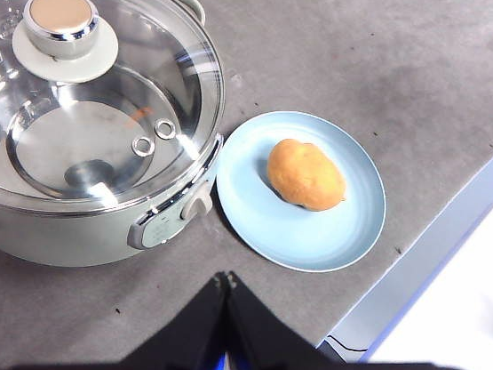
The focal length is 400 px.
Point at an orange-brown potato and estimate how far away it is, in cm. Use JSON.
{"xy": [306, 173], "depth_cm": 42.4}
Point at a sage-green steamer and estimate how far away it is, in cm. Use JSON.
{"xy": [67, 243], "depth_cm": 30.8}
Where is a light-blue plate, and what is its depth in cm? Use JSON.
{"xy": [307, 238], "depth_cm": 44.1}
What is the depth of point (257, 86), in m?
0.526
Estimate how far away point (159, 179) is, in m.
0.296
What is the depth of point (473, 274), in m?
0.505
